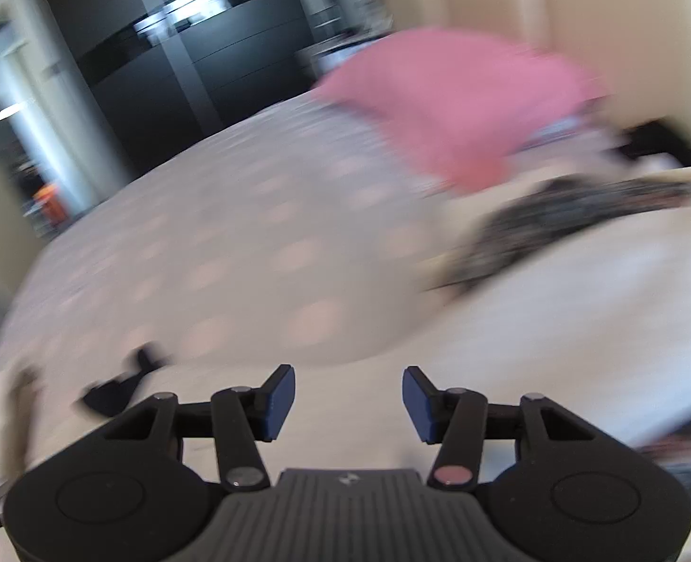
- the spot at x=386, y=1 distance from viewpoint (millimetres): 1131
- camera-to-spot at x=425, y=124 distance (millimetres): 632
- the spot at x=243, y=220 depth from viewpoint (millimetres): 712
- distance from the spot at x=540, y=27 to the spot at x=160, y=347 (millimetres): 1040
- farther object (the spot at x=160, y=347 | the spot at x=87, y=324): spot at x=87, y=324
